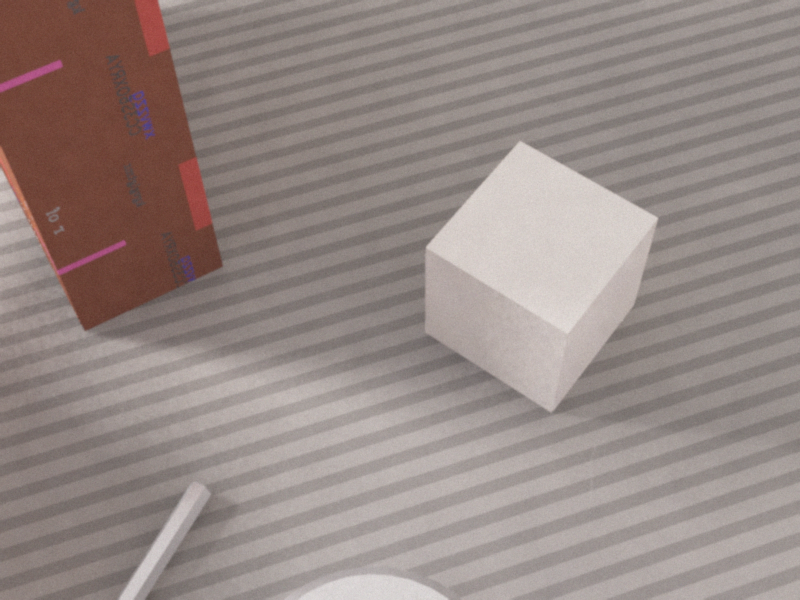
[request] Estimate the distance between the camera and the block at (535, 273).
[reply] 42.3 centimeters
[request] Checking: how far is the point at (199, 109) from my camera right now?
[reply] 53.8 centimeters
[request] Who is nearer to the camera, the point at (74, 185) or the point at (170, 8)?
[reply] the point at (74, 185)
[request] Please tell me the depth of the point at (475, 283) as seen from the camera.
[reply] 42.5 centimeters
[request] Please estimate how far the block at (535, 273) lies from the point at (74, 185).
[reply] 15.7 centimeters
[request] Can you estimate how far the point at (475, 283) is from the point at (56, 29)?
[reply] 15.9 centimeters
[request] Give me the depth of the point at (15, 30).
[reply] 35.3 centimeters
